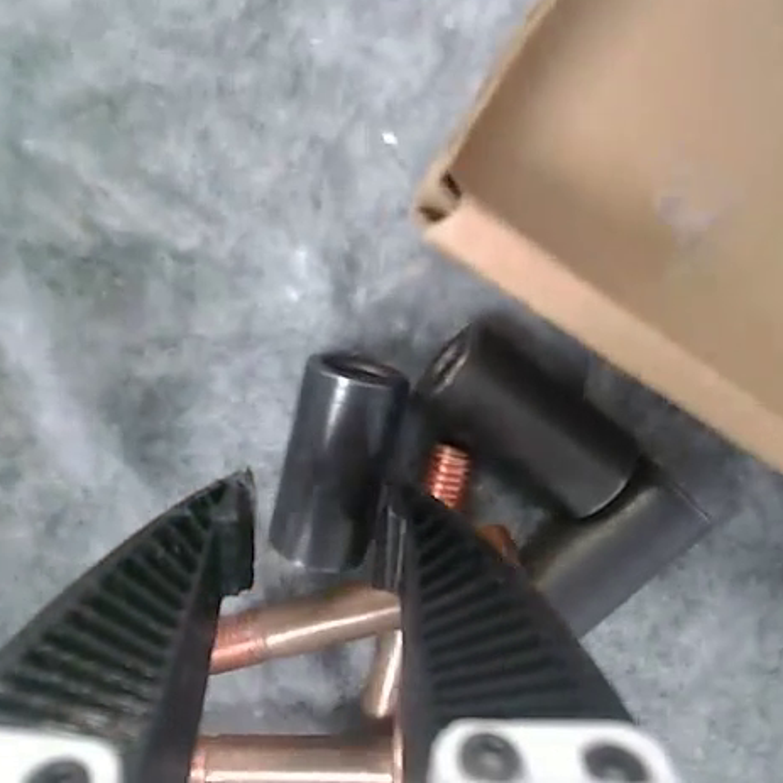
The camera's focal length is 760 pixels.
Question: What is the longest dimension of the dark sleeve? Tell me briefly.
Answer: About 1.4 inches, I think.

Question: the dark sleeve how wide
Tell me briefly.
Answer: My estimate is 0.7 inches.

